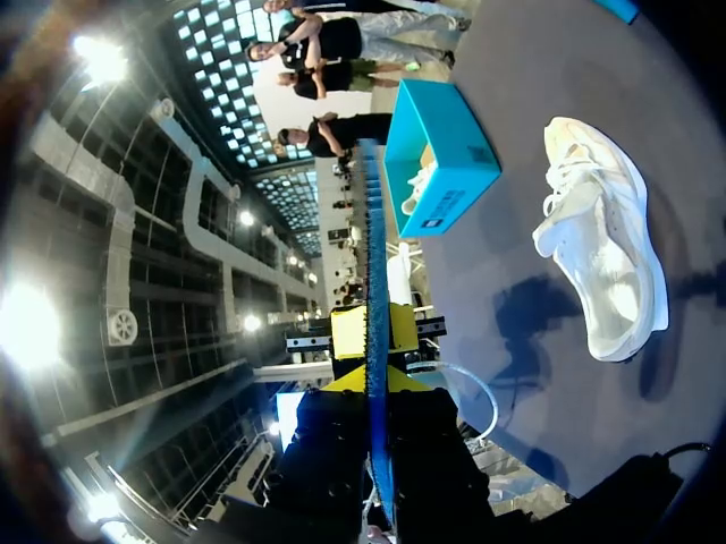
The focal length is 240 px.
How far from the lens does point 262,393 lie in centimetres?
658.4

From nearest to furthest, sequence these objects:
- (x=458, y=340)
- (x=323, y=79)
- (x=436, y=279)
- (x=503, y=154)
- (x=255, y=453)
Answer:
(x=503, y=154) < (x=458, y=340) < (x=436, y=279) < (x=323, y=79) < (x=255, y=453)

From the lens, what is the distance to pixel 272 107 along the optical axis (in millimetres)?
4122

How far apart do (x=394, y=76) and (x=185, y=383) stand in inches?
296.89

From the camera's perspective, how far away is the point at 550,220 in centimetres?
14.6

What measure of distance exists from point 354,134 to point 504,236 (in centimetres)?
182.2

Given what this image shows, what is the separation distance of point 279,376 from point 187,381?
2.902m

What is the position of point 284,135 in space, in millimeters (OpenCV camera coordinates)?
(-808, -1228, 1667)

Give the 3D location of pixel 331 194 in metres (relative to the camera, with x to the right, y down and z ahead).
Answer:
(-1.509, -2.731, 7.309)

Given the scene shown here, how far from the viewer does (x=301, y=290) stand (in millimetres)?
7892

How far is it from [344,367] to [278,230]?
8.551 metres

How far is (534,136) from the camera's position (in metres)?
0.275

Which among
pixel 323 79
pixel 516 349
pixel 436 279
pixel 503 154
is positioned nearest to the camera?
pixel 503 154

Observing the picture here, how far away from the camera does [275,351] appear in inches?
289.22

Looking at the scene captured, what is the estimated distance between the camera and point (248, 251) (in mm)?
6839

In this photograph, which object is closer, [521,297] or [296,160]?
[521,297]

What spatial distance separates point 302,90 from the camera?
1.942 meters

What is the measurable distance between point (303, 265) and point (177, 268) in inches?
169.15

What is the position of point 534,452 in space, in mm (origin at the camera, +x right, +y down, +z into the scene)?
(333, 371, 321)

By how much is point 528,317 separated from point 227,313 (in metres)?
7.144

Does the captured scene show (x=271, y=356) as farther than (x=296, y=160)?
Yes

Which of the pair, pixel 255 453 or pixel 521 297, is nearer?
pixel 521 297

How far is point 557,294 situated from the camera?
0.998 ft
